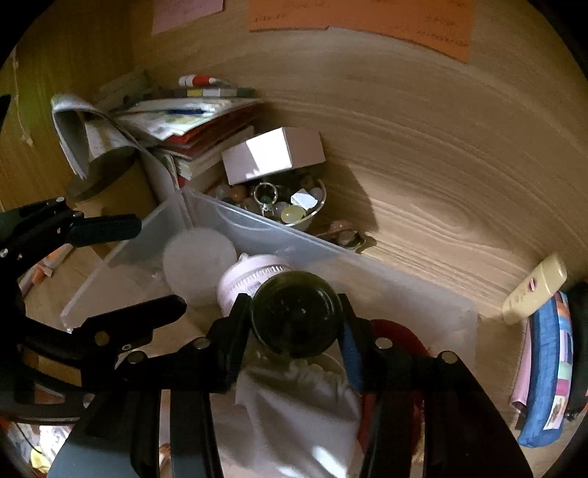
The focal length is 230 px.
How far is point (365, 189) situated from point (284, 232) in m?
0.120

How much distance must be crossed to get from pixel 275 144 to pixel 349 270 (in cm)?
10.8

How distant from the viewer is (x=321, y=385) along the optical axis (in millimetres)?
113

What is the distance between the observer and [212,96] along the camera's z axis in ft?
0.565

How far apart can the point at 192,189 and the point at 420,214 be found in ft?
0.738

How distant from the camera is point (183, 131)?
14.2cm

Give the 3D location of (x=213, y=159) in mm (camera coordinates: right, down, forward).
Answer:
(-71, -80, 192)

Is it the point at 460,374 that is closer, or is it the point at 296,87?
the point at 460,374

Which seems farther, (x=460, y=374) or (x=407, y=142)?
(x=407, y=142)

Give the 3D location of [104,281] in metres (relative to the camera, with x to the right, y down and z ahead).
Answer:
(-0.142, 0.028, 0.129)

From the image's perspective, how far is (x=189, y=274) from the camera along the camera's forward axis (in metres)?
0.168

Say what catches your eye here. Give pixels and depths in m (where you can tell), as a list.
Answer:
- cream-coloured tube [534, 289]
- blue pouch [551, 371]
- white box [273, 154]: 0.167 m
- white cloth [304, 408]: 0.098 m
- dark green jar [297, 318]: 0.093 m

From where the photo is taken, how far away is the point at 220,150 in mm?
193

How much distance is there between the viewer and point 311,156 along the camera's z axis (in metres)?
0.194

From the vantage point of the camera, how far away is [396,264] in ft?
0.794

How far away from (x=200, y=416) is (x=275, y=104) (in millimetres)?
252

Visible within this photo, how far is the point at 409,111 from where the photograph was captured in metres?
0.149

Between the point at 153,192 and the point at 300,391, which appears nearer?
the point at 300,391
